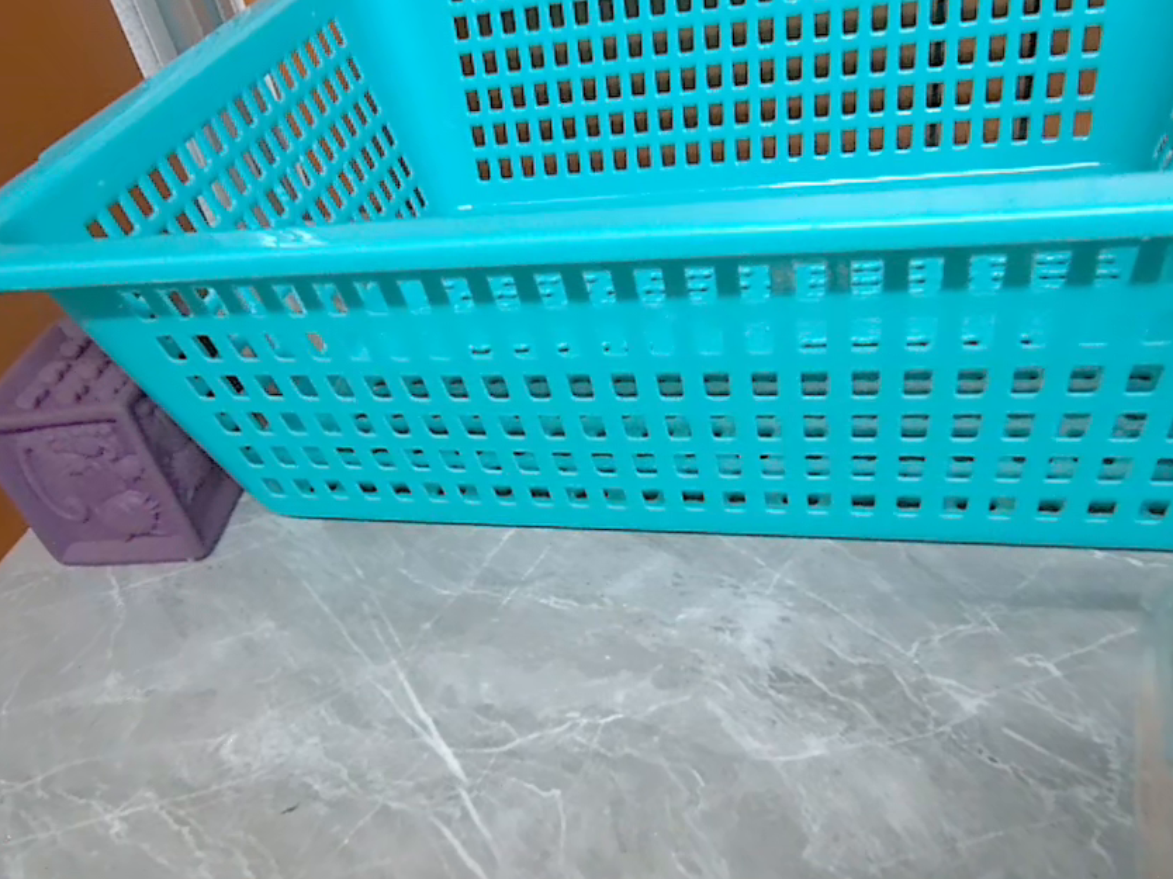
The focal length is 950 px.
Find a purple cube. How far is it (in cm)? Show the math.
Position in the image: (121, 497)
Edge pixels: (3, 379), (186, 560)
Span in pixels = √((186 - 3)² + (560 - 379)²) = 257 px
Actual span ≈ 7.6 cm
Depth = focal length · actual span / span in pixels = 950 · 7.6 / 257 = 28.1 cm
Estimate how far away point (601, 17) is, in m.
0.393
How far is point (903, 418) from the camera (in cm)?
21.9
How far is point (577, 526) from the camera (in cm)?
27.8
